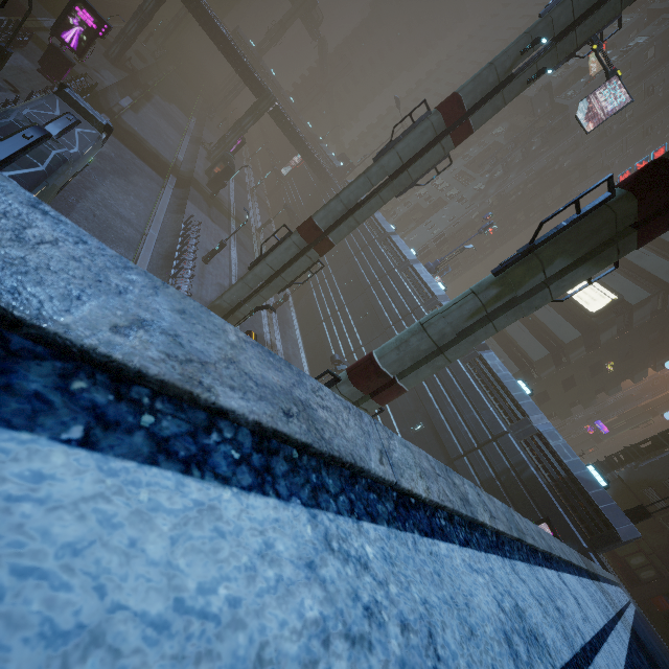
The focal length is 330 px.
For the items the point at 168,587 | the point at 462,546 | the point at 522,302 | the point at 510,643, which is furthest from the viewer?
the point at 522,302

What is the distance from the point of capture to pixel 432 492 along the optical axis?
1.39 meters

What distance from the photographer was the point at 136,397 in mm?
571

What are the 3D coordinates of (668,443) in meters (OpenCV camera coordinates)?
(23.95, 7.83, 23.98)

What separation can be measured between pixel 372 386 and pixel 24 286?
1095 cm

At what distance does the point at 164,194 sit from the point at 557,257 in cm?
3139

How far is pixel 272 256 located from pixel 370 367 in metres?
11.1

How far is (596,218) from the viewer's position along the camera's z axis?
344 inches

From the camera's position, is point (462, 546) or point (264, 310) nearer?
point (462, 546)

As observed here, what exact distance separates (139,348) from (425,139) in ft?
63.8

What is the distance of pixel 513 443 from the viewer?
60.7 feet

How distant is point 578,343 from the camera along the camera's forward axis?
30906 mm

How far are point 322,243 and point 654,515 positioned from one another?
2745 cm

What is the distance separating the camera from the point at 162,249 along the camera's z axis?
2519 centimetres

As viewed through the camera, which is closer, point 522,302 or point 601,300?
point 522,302

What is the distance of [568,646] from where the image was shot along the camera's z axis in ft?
5.90

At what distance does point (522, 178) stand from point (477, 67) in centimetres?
4016

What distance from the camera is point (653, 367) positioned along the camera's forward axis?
38.8 metres

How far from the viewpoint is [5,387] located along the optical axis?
0.43 m

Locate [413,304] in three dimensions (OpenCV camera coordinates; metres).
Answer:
(6.62, -2.50, 28.08)

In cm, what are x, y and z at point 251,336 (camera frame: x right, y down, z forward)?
(-406, 8, 1634)

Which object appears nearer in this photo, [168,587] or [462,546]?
[168,587]

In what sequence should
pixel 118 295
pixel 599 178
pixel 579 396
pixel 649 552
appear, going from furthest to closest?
pixel 599 178
pixel 579 396
pixel 649 552
pixel 118 295
